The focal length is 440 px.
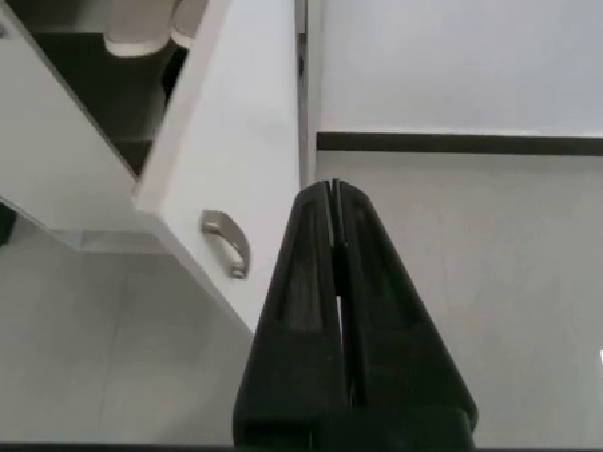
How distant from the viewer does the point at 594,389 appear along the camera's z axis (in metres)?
0.96

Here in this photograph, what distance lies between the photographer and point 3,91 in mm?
541

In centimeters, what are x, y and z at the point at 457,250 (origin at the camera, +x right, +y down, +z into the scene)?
(38.6, 6.1, 108.0)

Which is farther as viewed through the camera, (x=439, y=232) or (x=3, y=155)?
(x=439, y=232)

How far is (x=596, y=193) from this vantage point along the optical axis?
3.628 feet

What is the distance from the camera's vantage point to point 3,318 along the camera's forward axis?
42.10 inches

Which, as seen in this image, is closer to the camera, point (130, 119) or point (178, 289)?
point (130, 119)

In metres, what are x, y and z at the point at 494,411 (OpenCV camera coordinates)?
(0.420, 0.406, 0.954)

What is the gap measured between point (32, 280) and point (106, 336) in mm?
255

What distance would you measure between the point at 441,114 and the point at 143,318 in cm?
88.7

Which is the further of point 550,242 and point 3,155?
point 550,242

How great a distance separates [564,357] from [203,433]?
0.83 metres

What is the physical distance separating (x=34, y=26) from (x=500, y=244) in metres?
1.03

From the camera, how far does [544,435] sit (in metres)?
0.93

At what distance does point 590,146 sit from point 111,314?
4.261 ft

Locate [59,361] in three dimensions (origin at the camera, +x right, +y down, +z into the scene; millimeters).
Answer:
(-577, 324, 1032)

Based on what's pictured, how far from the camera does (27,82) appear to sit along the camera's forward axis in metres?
0.52

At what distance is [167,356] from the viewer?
1.03 metres

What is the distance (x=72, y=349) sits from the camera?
1.04 meters

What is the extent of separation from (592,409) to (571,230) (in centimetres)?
41.3

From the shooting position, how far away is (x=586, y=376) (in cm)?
97.0
